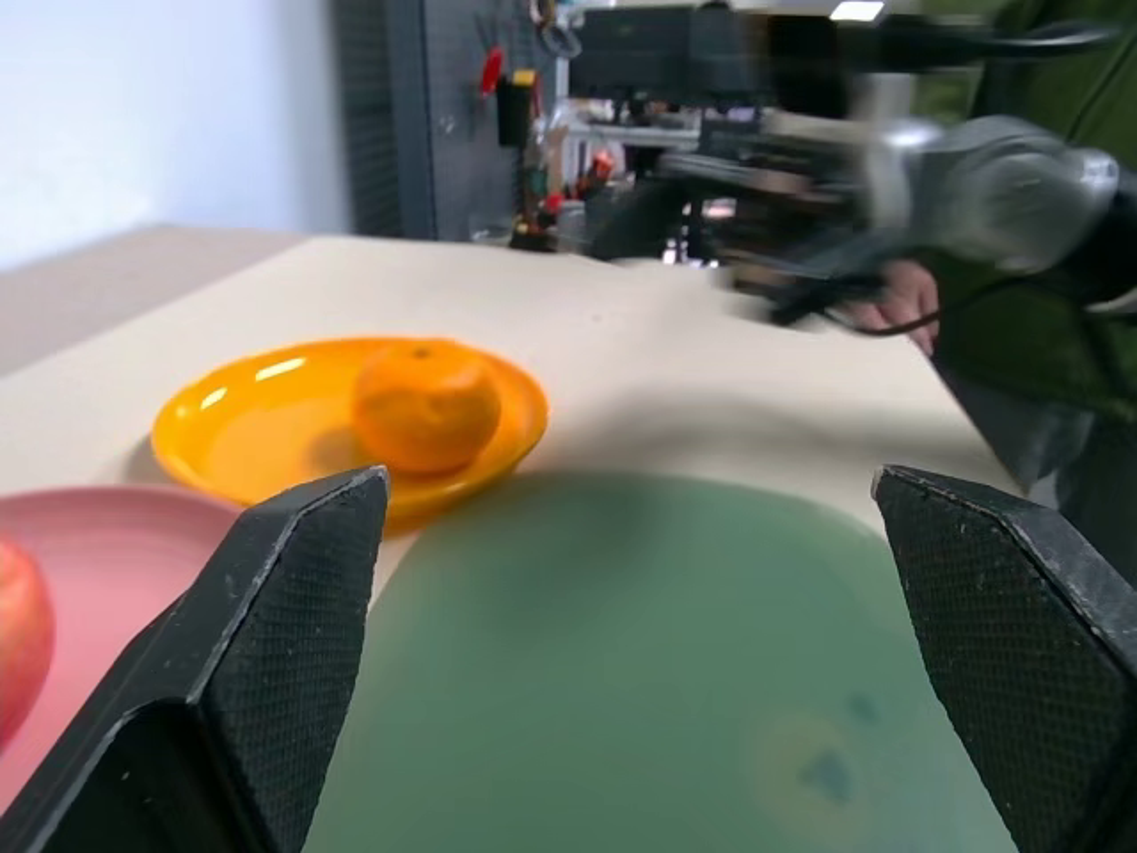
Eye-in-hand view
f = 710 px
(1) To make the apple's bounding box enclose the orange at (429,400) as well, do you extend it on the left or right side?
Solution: Right.
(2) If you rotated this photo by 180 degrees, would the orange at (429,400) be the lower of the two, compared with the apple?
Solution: Yes.
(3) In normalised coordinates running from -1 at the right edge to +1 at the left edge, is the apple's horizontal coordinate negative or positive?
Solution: Positive.
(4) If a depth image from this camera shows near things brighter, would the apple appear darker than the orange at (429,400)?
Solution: No.
